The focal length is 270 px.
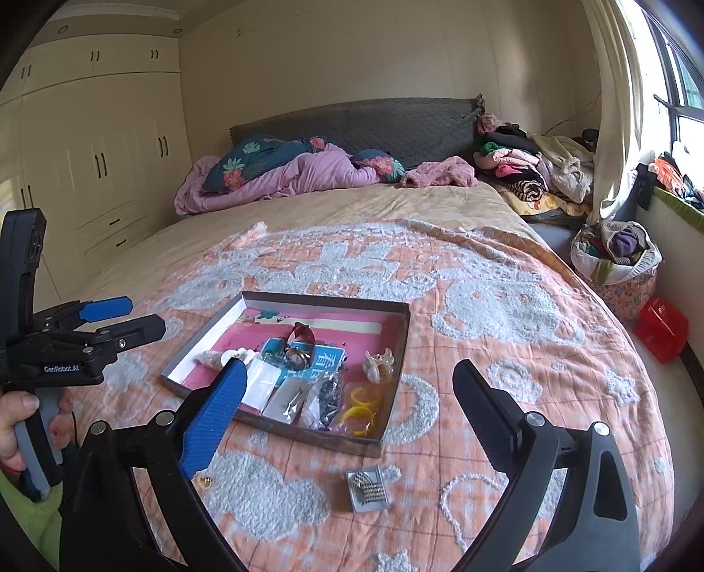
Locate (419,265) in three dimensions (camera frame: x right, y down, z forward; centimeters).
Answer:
(15.1, -5.1, 57.1)

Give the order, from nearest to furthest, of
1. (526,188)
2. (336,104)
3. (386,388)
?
(386,388)
(526,188)
(336,104)

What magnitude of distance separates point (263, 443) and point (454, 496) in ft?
0.668

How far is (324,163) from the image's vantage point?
144.4 centimetres

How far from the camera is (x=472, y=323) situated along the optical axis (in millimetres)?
383

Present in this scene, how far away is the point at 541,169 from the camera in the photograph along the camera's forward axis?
117.8 centimetres

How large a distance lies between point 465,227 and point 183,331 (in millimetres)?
785

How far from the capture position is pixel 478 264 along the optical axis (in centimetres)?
55.3

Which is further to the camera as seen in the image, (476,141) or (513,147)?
(476,141)

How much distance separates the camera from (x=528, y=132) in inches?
56.87

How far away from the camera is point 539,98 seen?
136.7cm

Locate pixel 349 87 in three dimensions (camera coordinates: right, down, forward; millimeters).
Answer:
(-4, -1664, 1787)

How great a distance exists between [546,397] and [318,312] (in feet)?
1.191

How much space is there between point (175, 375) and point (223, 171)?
1.431 meters

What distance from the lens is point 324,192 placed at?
145.6 centimetres

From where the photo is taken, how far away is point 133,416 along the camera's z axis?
0.265 metres

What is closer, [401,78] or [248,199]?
[248,199]

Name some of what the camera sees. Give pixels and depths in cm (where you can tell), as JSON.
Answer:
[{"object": "small packet", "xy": [367, 488], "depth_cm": 18.9}, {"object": "watch", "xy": [299, 347]}]
